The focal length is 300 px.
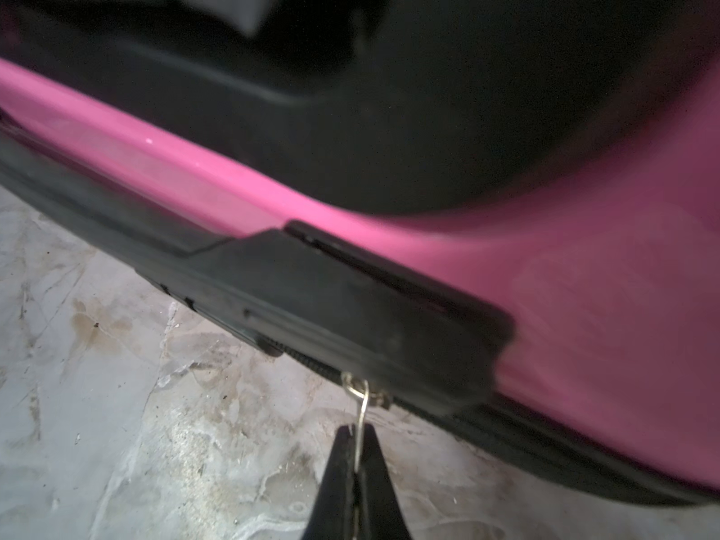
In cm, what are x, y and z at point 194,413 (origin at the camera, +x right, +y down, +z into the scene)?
(-10.5, 8.5, 19.1)

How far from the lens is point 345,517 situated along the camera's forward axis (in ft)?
0.205

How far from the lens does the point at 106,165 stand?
0.078m

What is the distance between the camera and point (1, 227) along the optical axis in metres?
0.270

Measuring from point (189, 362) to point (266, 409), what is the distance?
0.209 ft

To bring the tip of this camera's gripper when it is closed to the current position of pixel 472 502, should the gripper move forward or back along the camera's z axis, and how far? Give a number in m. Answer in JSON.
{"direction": "forward", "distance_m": 0.069}

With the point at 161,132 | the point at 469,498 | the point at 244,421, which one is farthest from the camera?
the point at 244,421

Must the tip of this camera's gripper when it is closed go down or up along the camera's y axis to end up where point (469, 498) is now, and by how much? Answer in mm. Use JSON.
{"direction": "down", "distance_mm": 65}

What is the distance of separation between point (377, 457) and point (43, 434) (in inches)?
9.44

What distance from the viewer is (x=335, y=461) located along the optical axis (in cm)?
7.7

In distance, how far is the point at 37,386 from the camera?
0.204m

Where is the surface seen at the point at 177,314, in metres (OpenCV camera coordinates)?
(-0.135, 0.031, 0.222)

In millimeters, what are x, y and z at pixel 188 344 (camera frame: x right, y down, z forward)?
(-121, 49, 212)

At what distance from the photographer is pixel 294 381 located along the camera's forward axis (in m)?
0.197

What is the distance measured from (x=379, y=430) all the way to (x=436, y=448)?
0.034 meters

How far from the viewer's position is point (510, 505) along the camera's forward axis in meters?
0.163

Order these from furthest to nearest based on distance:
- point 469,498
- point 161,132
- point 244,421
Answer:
point 244,421
point 469,498
point 161,132

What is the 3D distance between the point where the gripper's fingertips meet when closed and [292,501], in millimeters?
107

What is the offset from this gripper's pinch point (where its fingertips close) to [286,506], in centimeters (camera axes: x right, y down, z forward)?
(-4.0, 7.1, 7.2)

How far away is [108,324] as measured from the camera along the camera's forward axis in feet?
0.726

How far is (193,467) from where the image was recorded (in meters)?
0.178

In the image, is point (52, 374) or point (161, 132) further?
point (52, 374)

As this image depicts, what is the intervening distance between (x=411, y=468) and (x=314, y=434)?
0.192 feet

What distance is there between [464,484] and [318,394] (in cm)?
9.4

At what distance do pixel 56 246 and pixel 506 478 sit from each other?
1.230 feet

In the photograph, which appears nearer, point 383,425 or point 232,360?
point 383,425
